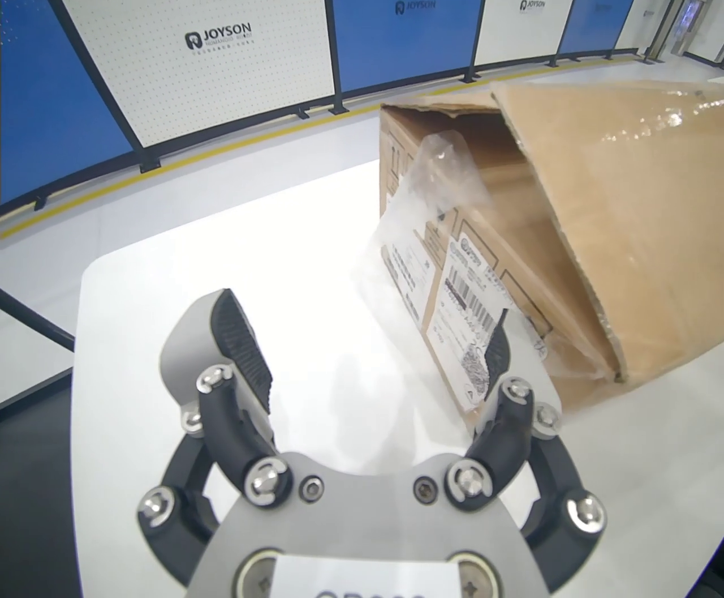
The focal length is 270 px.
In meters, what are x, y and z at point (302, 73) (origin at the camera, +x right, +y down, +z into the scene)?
(-0.489, -1.648, 1.902)

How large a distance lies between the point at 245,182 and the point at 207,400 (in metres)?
1.81

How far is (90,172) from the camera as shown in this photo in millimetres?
1650

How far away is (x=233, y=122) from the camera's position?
6.203 feet

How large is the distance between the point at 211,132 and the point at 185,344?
2403 millimetres

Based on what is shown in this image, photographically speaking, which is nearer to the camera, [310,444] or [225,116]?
[310,444]

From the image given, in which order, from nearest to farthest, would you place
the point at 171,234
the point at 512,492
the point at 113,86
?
the point at 512,492
the point at 171,234
the point at 113,86

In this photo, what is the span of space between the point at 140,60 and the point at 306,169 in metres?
1.14

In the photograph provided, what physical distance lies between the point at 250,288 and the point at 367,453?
8.67 inches

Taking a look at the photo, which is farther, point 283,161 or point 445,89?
point 445,89

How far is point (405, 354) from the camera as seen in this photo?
263 mm

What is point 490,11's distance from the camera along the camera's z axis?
221.5 centimetres

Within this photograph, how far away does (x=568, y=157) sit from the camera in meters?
0.09

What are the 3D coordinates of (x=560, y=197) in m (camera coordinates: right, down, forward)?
(0.065, -0.034, 0.089)

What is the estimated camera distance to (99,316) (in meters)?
0.30

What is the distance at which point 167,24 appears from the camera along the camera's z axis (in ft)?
4.49

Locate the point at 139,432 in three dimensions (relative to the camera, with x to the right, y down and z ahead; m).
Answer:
(-0.205, 0.119, 0.229)

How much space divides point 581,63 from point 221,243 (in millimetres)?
5043

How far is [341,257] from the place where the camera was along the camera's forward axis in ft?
1.12

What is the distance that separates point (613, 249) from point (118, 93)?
2426 mm

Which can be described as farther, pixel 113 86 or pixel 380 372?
pixel 113 86

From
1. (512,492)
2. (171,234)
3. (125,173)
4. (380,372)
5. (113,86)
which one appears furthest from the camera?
(125,173)

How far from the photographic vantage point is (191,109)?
1713 millimetres
